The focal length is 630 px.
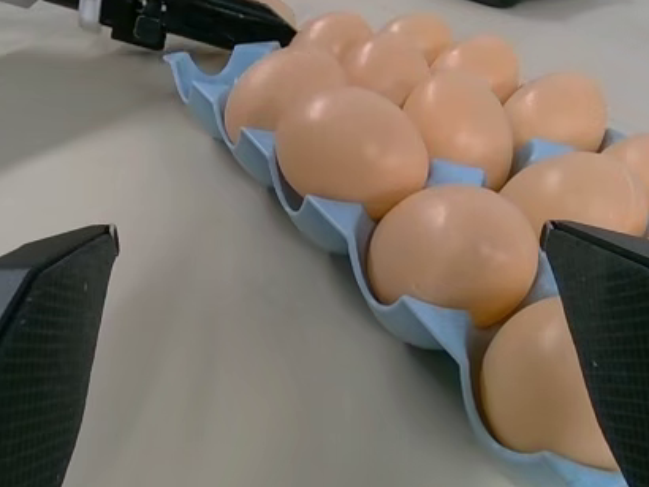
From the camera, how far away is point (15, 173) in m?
0.24

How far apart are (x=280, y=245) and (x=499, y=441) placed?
10.4 centimetres

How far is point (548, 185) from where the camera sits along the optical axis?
20.0 centimetres

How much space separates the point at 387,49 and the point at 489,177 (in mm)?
76

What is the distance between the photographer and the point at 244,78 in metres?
0.23

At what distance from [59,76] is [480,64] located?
213mm

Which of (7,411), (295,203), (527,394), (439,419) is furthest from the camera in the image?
(295,203)

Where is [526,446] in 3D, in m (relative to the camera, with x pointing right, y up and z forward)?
(0.046, -0.047, 0.148)

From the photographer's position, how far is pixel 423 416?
0.569ft

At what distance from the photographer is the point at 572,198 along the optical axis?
0.640 feet

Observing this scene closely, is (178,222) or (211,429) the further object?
(178,222)

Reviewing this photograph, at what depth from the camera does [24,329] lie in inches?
2.70

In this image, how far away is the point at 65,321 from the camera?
0.262 feet

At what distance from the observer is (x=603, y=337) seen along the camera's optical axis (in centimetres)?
8.8

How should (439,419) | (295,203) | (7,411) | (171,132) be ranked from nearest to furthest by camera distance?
(7,411) < (439,419) < (295,203) < (171,132)

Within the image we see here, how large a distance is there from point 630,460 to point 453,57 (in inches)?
9.34

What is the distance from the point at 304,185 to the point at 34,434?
0.14m

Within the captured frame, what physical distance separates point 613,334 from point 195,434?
0.358ft

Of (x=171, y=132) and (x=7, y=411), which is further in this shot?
(x=171, y=132)

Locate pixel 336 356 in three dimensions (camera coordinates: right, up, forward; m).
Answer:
(0.003, -0.033, 0.187)

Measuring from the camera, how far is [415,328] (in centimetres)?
17.6

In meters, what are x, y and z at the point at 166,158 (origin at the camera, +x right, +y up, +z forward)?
(-0.068, 0.037, 0.265)

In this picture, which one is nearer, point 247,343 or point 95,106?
point 247,343
